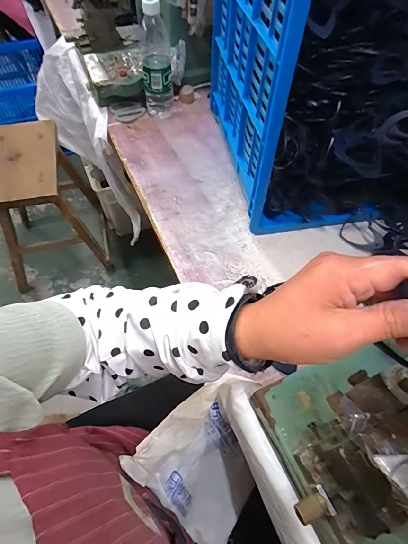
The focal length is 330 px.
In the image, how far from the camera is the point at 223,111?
2.304 ft

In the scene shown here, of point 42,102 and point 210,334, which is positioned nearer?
point 210,334

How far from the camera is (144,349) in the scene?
0.273 metres

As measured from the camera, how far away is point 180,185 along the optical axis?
659 mm

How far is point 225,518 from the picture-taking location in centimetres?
58.1

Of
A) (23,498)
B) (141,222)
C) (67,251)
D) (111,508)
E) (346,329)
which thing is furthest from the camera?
(67,251)

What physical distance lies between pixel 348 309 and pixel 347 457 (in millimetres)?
193

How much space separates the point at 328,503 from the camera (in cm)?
30.9

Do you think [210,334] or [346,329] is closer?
[346,329]

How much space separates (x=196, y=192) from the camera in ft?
2.136

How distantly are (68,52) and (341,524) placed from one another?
1.223 m

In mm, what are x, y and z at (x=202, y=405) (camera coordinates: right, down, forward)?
(-2, 168, 413)

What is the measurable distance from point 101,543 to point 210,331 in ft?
0.519

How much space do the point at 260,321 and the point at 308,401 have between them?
9.56 inches

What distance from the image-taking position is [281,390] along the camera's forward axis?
403mm

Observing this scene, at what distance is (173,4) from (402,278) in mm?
801

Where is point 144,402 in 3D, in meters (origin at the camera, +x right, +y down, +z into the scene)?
(-0.101, 0.220, 0.550)

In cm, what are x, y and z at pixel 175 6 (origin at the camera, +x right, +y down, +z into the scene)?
(-6.3, -58.0, 70.3)

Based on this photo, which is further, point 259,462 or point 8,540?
point 259,462

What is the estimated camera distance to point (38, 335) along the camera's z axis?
263mm

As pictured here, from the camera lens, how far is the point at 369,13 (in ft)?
1.622

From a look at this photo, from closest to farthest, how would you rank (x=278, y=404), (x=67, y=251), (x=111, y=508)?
(x=111, y=508)
(x=278, y=404)
(x=67, y=251)

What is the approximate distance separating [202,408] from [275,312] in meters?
0.261
